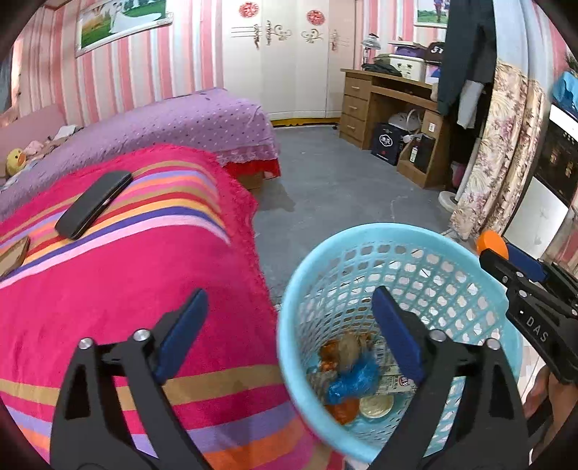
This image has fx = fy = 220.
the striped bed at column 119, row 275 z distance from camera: 16.1 cm
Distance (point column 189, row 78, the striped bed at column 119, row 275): 284.9 cm
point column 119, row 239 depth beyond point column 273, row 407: 8.0 cm
